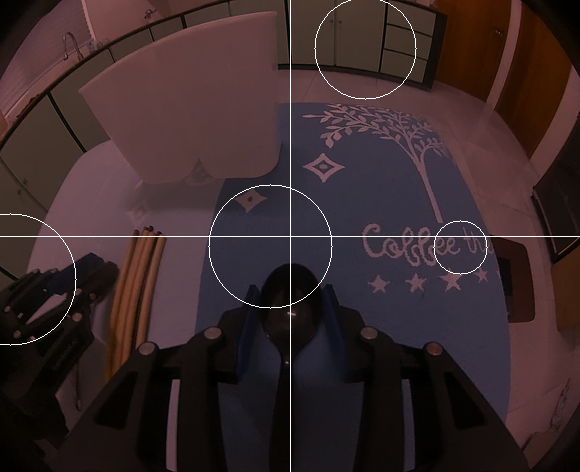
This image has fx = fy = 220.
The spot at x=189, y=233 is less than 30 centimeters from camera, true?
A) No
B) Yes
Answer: B
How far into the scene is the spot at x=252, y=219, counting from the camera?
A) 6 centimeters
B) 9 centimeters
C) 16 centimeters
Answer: C
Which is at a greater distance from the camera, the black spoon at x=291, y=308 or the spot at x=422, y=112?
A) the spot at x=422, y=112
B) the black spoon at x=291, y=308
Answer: A
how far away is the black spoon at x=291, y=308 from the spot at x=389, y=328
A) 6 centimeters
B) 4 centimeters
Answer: A
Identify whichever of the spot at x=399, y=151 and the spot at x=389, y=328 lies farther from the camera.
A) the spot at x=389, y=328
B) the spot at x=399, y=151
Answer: B
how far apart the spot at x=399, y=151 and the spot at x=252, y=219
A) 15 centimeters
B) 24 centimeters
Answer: A
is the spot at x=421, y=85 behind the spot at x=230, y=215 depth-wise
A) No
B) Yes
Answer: B
